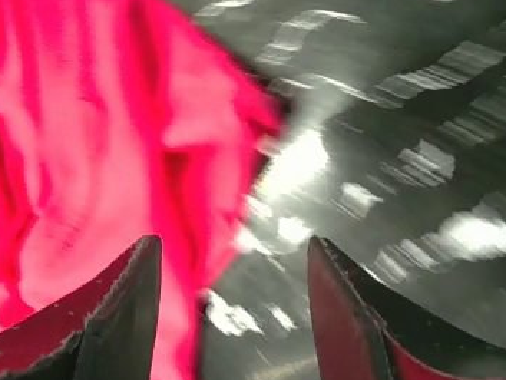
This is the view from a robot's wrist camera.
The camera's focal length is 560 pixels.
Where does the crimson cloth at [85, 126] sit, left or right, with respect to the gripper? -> From what I can see, left.
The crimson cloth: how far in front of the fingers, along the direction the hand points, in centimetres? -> Still 10.5 centimetres.
